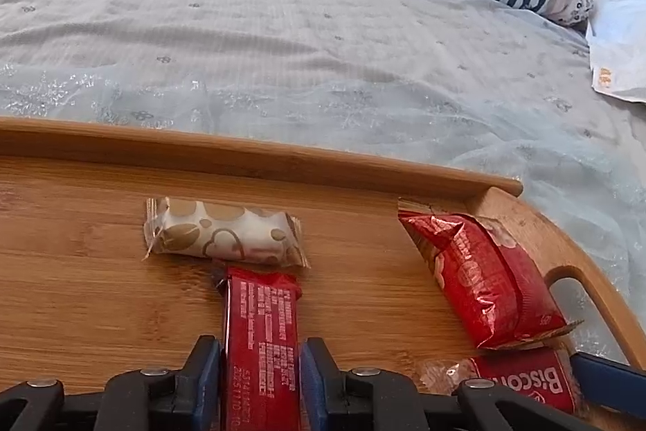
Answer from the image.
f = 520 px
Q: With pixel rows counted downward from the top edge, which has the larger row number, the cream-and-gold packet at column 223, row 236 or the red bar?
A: the red bar
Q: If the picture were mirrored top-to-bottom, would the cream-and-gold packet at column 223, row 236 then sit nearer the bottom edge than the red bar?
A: yes
